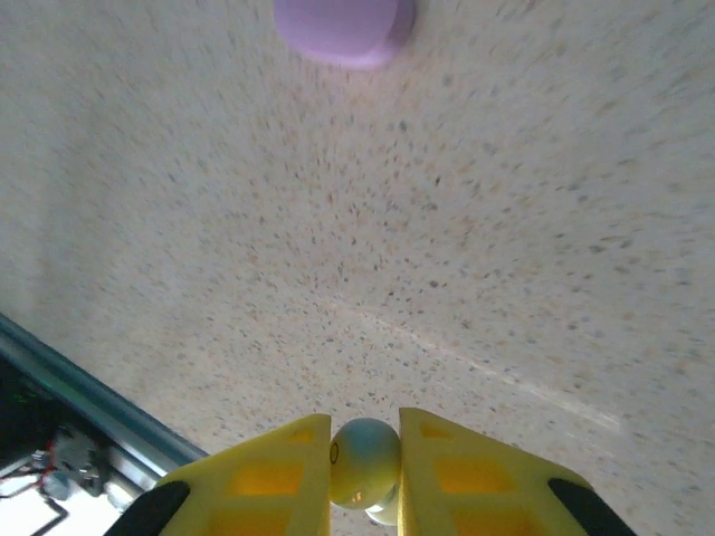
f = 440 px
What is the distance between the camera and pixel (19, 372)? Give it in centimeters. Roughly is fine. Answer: Approximately 43cm.
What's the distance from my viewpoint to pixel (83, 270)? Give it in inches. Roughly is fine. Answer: Estimated at 13in.
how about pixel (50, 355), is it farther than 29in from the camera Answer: no
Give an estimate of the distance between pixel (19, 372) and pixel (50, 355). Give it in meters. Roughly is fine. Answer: Somewhere around 0.06m.
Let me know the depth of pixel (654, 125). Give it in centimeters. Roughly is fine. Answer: I'd estimate 16cm.
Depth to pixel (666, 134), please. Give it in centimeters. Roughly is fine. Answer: Approximately 16cm.
